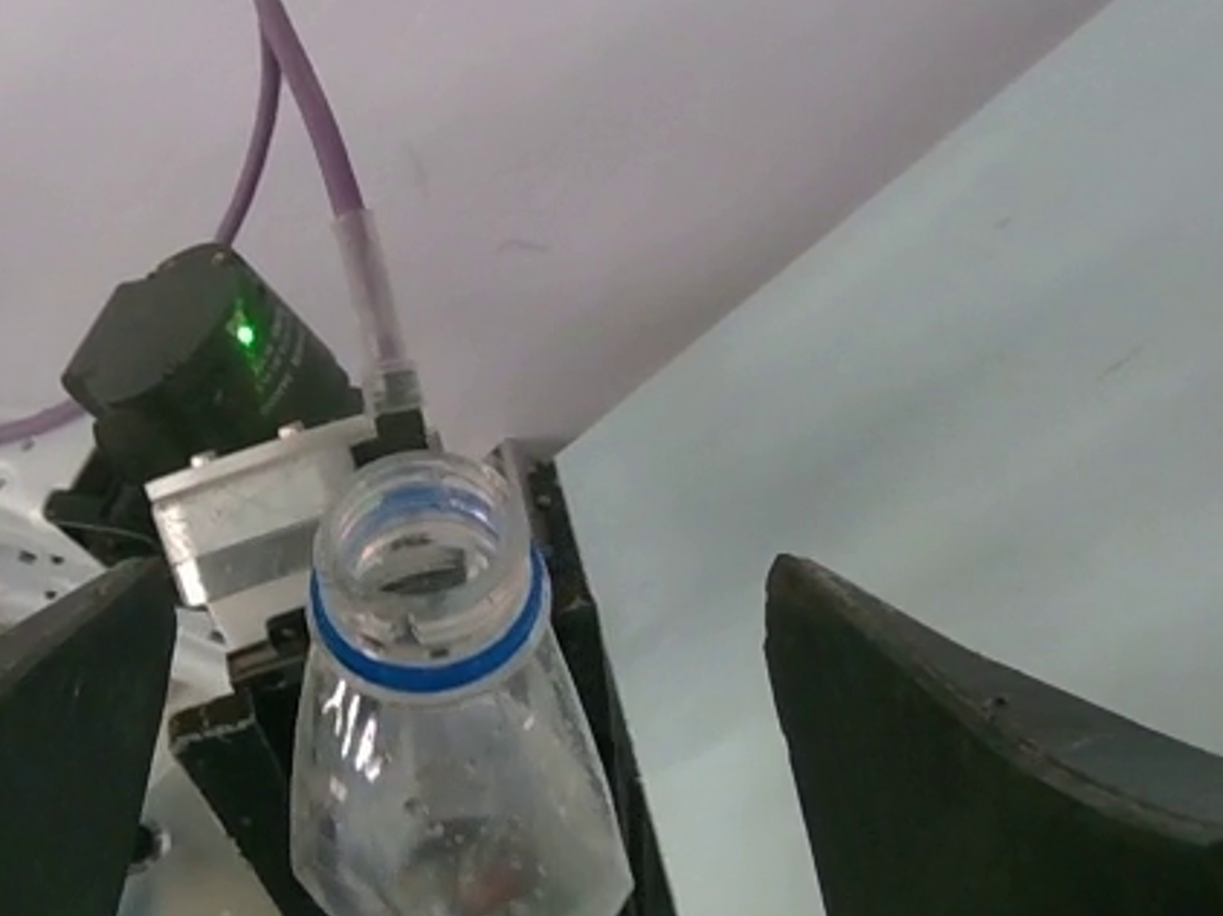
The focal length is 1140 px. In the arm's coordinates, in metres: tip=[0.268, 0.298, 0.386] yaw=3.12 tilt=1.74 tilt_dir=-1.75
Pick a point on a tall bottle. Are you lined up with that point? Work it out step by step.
Tall bottle: pixel (453, 830)
Spot straight below the gripper: (467, 576)
Offset right in the picture ≈ -0.030 m
Offset up in the picture ≈ -0.011 m
Picture right, in the arm's axes = (cos(yaw), sin(yaw)) = (cos(3.12), sin(3.12)) = (-1.000, 0.022)
Picture up, in the arm's axes = (-sin(yaw), cos(yaw)) = (-0.022, -1.000)
Move = offset right · picture right + offset up · picture up = -0.030 · (-1.000, 0.022) + (-0.011) · (-0.022, -1.000) = (0.030, 0.010) m
New position = tip + move = (0.268, 0.298) + (0.030, 0.010) = (0.298, 0.308) m
Length of the move = √(0.030² + 0.010²) = 0.032 m
Lined up (within 0.02 m)? 0.032 ≥ 0.02, so no
